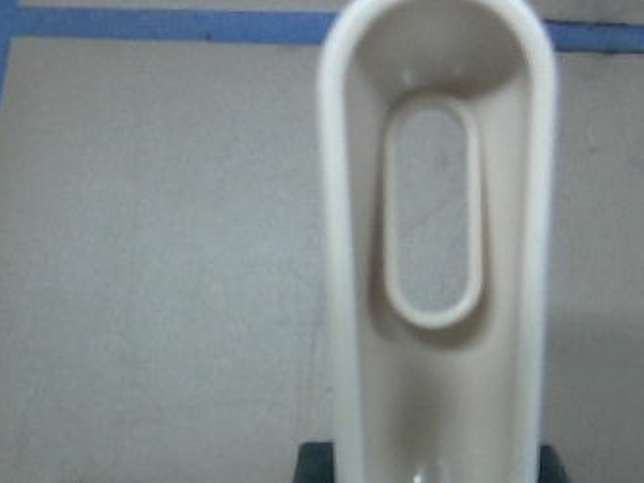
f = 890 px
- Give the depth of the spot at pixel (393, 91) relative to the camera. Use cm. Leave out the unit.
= 14.8
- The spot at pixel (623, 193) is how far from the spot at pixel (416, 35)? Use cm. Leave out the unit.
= 12.9
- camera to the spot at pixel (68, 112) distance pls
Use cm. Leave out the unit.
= 28.3
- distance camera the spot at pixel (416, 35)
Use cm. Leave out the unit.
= 13.2
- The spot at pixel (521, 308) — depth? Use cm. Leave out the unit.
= 13.4
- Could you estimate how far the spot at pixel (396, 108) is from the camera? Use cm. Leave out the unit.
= 15.5
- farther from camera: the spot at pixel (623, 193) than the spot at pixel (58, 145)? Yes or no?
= no
